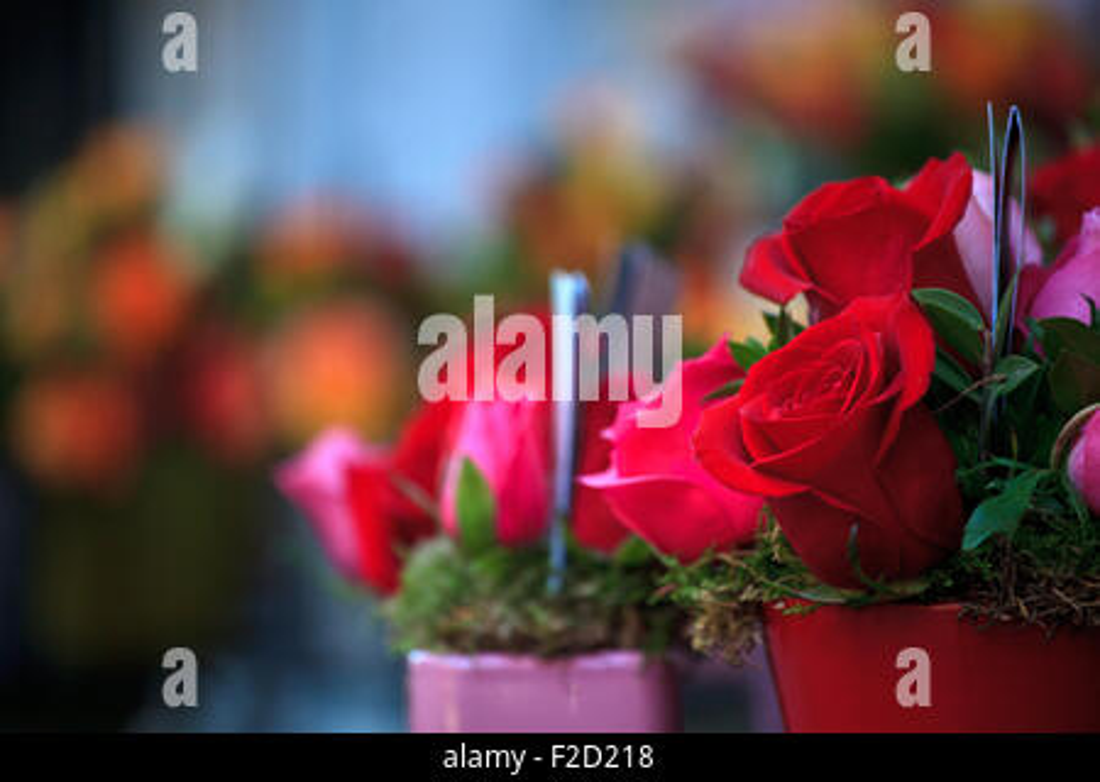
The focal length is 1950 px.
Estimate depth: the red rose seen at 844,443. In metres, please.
The depth is 0.47 m.
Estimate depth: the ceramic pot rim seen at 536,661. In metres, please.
The depth is 0.58 m.
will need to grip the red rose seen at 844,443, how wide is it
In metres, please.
It's about 0.06 m across.
